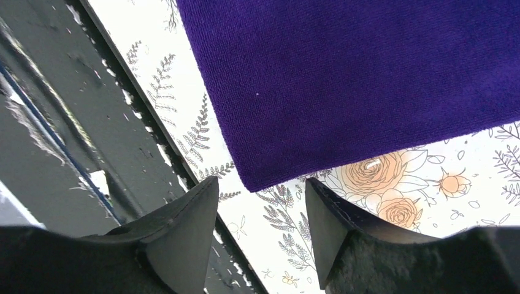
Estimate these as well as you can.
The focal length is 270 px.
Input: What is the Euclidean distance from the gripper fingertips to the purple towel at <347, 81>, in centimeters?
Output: Roughly 7.1 cm
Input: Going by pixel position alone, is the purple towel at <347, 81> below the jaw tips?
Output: No
